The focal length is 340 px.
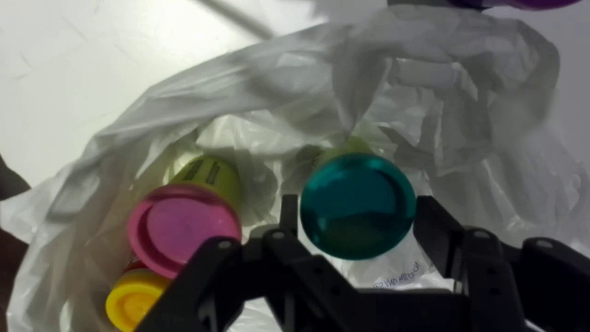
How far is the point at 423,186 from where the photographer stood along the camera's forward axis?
0.189 m

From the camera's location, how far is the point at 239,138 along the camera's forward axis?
0.632 feet

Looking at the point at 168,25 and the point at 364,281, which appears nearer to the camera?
the point at 168,25

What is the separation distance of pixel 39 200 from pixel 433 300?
0.143 meters

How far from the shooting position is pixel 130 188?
0.520 feet

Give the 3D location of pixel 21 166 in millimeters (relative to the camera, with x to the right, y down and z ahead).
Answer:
(-164, -1, 202)

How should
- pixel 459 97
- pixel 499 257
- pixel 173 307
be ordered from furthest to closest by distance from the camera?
pixel 459 97 → pixel 499 257 → pixel 173 307

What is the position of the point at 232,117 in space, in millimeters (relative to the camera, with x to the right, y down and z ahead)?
(-36, -28, 187)

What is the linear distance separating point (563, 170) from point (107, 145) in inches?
9.44

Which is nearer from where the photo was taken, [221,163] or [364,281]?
[221,163]

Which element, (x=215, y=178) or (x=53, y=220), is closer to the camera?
(x=53, y=220)

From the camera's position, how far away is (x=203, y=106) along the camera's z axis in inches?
4.70

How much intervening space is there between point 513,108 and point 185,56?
0.151 m

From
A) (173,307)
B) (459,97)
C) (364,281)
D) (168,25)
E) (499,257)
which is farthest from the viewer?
(364,281)

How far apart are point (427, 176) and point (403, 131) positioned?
3.4 centimetres

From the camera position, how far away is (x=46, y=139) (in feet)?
0.638

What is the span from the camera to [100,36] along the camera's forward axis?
6.71 inches

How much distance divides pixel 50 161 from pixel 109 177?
99 millimetres

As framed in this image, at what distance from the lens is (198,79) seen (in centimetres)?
12.4

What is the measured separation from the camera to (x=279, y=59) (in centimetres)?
12.5

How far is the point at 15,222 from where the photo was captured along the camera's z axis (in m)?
0.135

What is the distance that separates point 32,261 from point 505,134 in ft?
0.623

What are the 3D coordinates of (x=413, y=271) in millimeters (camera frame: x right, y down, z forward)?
(77, 68, 222)
